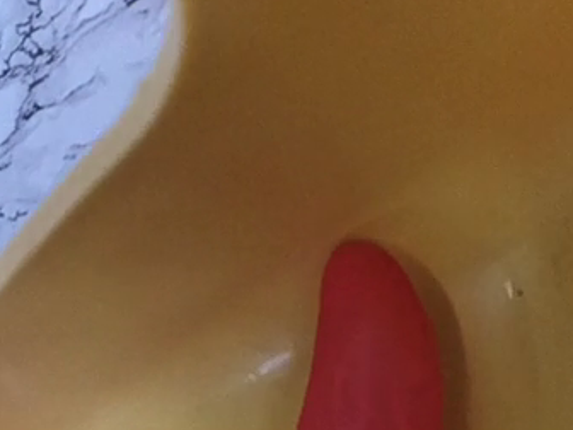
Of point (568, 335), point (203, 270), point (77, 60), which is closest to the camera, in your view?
point (568, 335)

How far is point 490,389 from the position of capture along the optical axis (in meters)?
0.082

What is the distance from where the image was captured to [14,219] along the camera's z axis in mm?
134

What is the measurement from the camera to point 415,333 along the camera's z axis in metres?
0.082

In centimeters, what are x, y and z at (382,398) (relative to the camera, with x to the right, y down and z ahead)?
(1.3, 2.5, 7.7)

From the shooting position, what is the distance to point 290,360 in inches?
3.78

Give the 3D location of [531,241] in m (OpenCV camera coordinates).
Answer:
(0.035, 0.003, 0.080)

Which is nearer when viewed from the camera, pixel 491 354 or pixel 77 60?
pixel 491 354

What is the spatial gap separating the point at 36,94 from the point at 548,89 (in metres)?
0.110

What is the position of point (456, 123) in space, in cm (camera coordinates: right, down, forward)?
(2.4, -1.4, 8.2)

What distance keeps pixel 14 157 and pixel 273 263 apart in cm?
7.8

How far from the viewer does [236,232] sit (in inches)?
3.80

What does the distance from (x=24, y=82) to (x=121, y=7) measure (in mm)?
34

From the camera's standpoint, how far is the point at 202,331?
10.1 centimetres

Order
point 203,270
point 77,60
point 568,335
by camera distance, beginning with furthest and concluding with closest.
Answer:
point 77,60 > point 203,270 > point 568,335

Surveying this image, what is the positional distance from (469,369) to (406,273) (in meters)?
0.018

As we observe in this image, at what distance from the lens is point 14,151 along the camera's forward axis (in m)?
0.134

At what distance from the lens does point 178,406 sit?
106 mm

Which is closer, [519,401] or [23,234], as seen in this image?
[519,401]

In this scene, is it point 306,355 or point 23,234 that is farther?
point 23,234

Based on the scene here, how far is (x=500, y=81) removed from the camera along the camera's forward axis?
0.079 meters

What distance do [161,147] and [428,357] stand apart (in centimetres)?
5.9
